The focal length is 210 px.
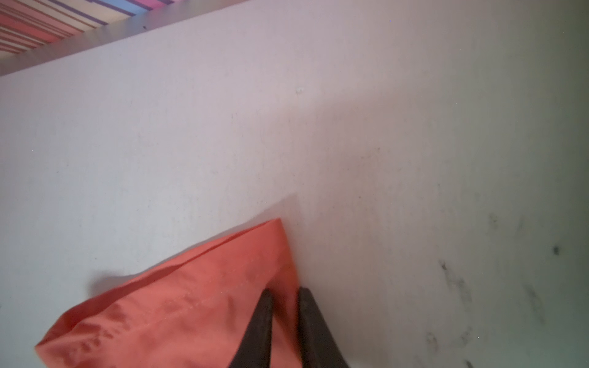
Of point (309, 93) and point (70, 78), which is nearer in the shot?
point (309, 93)

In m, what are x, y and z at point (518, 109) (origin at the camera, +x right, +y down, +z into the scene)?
(0.102, -0.030, 0.089)

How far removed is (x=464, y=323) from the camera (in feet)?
0.275

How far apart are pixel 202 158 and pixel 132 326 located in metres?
0.089

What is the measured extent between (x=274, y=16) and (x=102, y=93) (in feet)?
0.422

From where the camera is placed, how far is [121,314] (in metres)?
0.107

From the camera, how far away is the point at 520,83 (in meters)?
0.090

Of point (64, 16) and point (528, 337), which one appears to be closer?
point (528, 337)

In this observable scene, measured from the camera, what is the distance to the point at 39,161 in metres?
0.150

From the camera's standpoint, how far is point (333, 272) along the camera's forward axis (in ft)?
0.319

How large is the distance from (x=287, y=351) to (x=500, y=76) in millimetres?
149

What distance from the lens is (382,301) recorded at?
91 mm

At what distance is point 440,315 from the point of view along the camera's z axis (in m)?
0.086

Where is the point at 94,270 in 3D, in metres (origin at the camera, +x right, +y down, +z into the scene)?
(-0.116, 0.050, 0.127)

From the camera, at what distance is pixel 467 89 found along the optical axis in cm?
9.5

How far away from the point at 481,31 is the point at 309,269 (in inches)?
5.21
